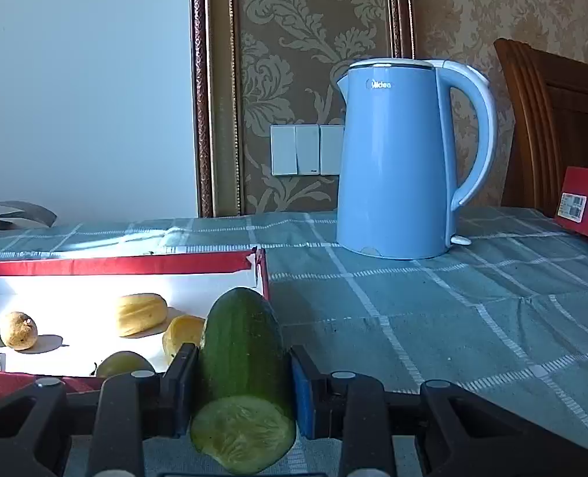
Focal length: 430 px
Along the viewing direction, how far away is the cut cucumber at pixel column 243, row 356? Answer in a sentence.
The depth is 12.0 cm.

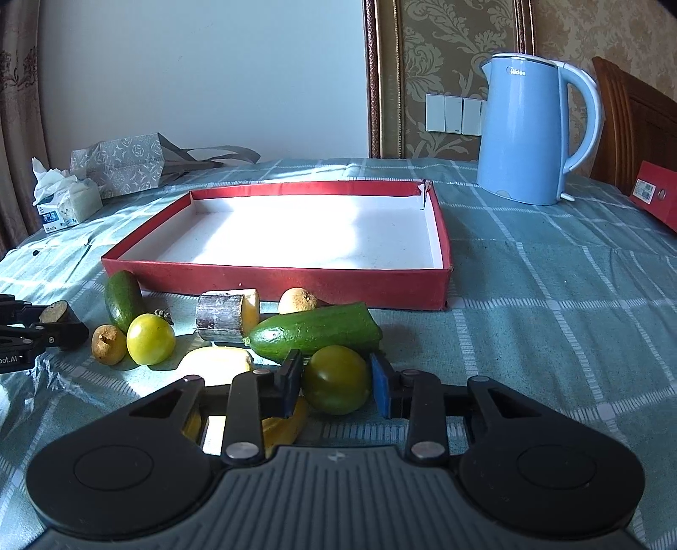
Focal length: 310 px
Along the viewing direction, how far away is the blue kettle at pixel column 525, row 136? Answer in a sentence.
The depth is 37.0 cm.

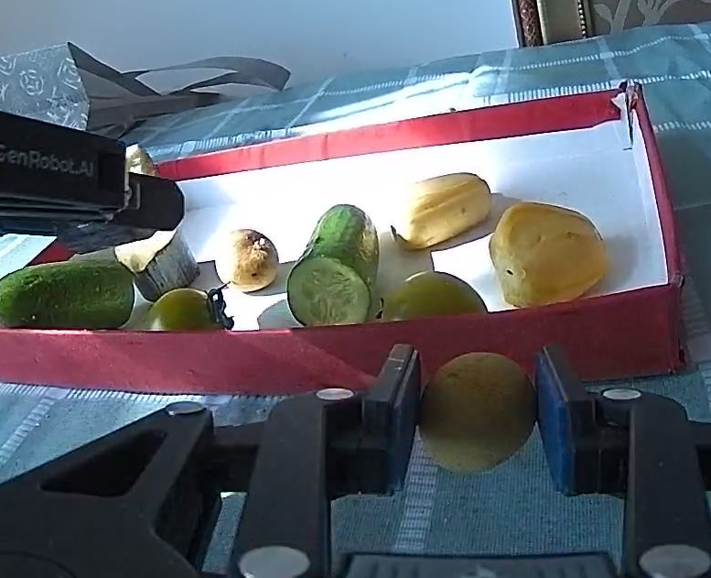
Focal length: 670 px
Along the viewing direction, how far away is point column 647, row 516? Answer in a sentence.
The depth is 6.4 cm.

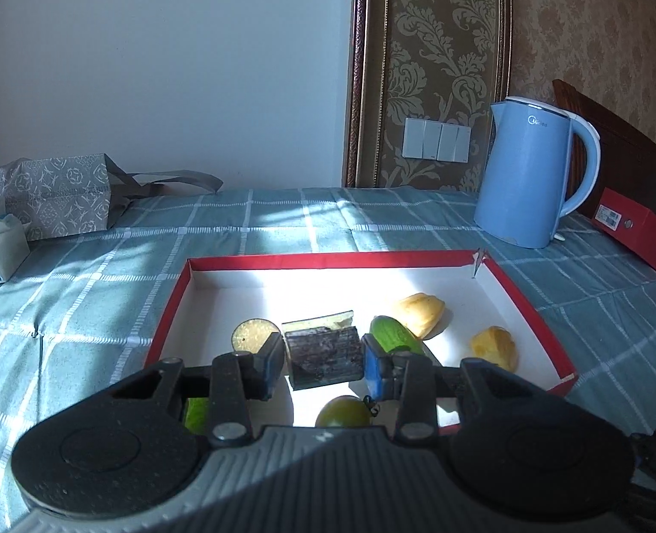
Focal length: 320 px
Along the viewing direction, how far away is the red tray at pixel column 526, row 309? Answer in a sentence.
The depth is 25.6 cm.

